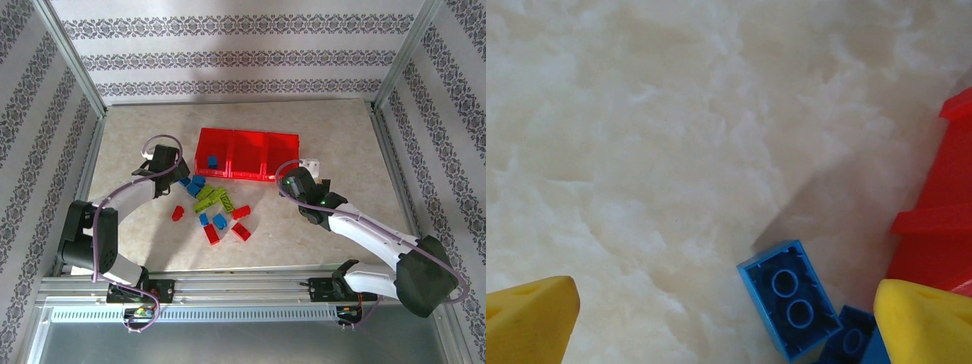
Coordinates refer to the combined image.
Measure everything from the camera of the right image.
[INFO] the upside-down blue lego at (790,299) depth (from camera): 15 centimeters.
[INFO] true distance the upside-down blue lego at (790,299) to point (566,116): 15 centimeters.
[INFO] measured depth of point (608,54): 18 centimeters.
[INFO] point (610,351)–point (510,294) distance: 9 centimeters.
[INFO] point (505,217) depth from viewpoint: 15 centimeters.
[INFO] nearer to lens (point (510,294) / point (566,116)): Point (510,294).
